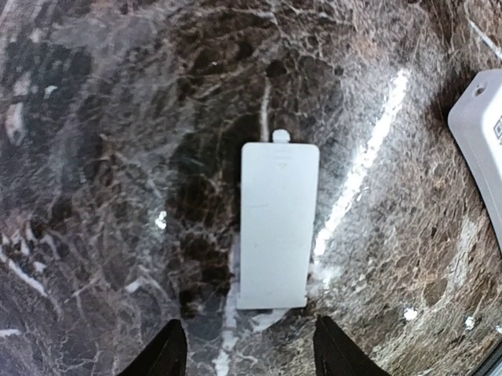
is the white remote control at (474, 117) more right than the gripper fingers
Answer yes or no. yes
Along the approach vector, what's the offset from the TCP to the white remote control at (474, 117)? Looks like 2.3 cm.
